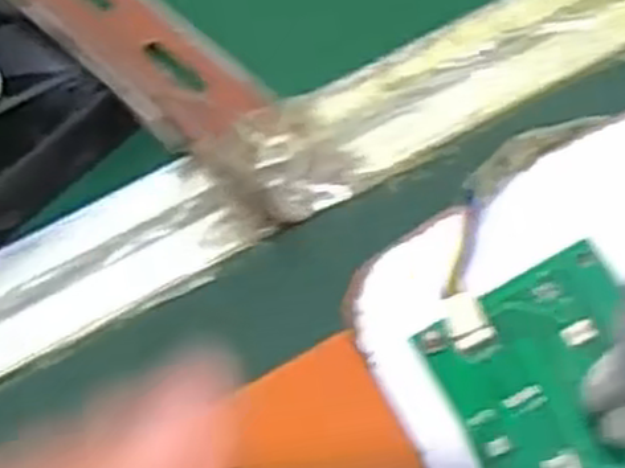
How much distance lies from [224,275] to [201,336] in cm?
2.3

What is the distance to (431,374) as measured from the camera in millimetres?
305

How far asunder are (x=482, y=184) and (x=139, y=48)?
5.68 inches

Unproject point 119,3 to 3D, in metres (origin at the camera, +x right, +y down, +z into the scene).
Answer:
(-0.069, -0.085, 0.408)

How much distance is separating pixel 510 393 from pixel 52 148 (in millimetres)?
176

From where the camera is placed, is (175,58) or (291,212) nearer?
(291,212)

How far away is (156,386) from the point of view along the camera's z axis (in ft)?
1.204

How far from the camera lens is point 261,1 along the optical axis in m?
0.533

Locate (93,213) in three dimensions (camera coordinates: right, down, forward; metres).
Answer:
(-0.072, -0.006, 0.371)

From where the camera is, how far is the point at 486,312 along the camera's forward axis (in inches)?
12.16

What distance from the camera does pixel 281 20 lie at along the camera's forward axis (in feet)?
1.762

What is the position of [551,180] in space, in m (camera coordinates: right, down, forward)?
(0.078, -0.018, 0.329)

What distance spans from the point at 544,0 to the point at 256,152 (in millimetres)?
122

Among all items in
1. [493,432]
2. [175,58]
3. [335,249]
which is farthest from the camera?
[175,58]

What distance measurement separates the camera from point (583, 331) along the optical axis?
0.982ft

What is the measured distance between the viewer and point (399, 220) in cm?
35.3

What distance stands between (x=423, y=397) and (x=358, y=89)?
128 millimetres

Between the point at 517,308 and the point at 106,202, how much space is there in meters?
0.149

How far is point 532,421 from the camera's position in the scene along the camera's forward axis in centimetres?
29.5

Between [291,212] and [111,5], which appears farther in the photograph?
[111,5]

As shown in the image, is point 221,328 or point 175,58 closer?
point 221,328

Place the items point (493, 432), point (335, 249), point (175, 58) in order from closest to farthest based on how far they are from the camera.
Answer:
point (493, 432) < point (335, 249) < point (175, 58)

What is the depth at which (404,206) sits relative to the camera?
0.353m
